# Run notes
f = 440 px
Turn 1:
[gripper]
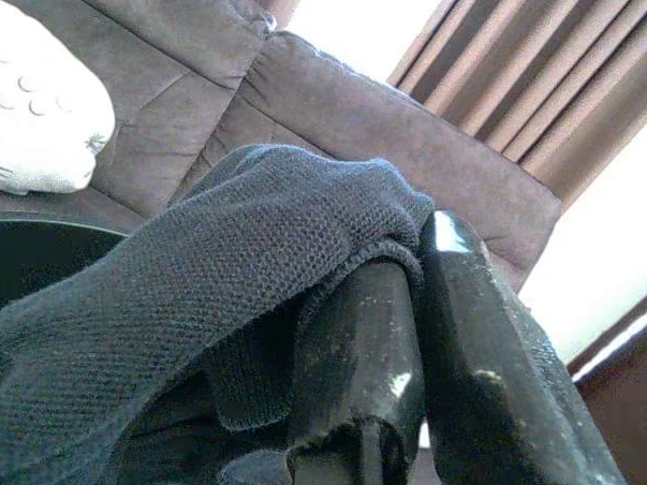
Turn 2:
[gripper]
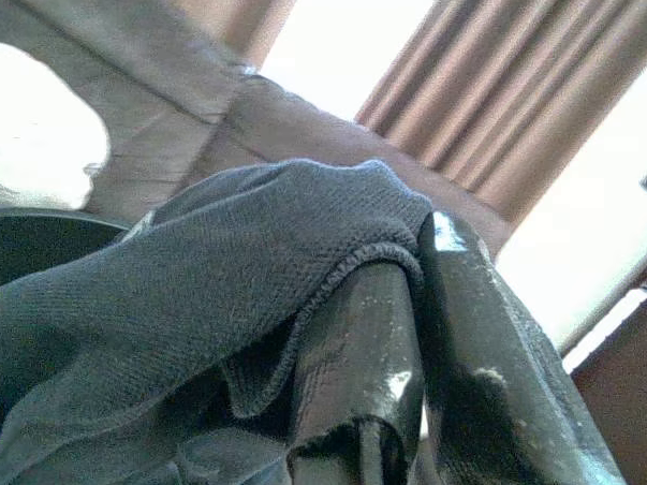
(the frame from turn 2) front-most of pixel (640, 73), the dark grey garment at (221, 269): The dark grey garment at (221, 269)
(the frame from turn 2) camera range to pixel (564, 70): 107.7 cm
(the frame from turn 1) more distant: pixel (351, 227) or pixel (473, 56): Pixel (473, 56)
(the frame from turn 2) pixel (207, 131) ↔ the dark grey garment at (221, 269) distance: 95.3 cm
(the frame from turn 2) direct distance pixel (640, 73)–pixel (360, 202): 135.7 cm
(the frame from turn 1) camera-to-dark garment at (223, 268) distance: 6.2 cm
